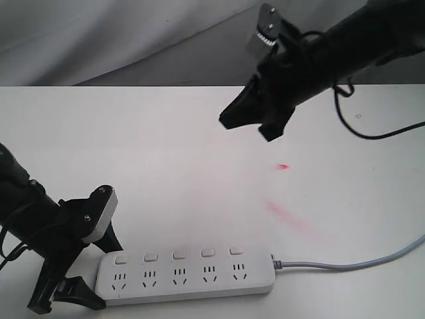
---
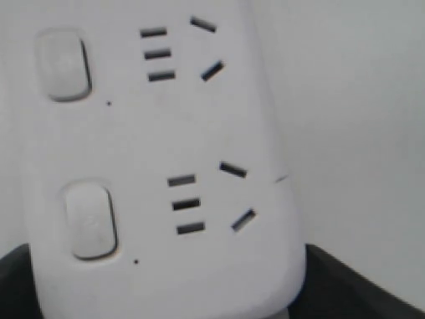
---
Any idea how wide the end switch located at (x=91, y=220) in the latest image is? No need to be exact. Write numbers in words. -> eleven millimetres
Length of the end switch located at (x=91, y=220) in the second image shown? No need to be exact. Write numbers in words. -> nineteen millimetres
